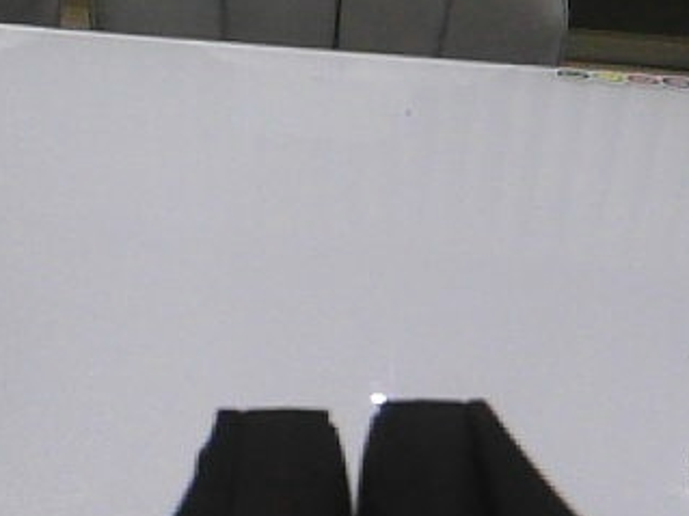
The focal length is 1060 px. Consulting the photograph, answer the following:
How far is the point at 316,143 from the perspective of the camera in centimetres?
68.9

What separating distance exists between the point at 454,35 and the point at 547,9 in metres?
0.116

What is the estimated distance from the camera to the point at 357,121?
2.390 ft

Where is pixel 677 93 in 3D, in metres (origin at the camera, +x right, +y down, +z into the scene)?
(0.257, -0.127, 0.824)

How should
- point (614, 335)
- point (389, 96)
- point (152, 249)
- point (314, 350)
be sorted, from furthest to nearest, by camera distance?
point (389, 96) > point (152, 249) > point (614, 335) > point (314, 350)

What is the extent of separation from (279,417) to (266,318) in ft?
1.286

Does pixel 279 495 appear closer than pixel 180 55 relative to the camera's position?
Yes

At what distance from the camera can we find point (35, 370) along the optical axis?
1.473 ft

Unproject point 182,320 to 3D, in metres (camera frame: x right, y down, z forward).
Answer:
(-0.075, 0.029, 0.492)

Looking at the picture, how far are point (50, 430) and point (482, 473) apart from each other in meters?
0.342

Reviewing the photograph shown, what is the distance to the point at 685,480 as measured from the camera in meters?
0.421

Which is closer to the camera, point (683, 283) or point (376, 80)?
point (683, 283)

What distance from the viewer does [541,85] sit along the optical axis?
0.823m

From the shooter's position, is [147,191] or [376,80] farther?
[376,80]

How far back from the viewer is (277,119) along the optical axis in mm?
722

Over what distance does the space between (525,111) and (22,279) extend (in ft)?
1.331

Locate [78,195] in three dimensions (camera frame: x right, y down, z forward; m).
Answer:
(-0.150, -0.035, 0.597)

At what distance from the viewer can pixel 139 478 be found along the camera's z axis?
0.395 m

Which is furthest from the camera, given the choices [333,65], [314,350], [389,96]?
[333,65]

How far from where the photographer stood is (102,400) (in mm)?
434

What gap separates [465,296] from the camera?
0.530m

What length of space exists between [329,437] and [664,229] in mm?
542

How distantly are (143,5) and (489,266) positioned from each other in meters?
0.639
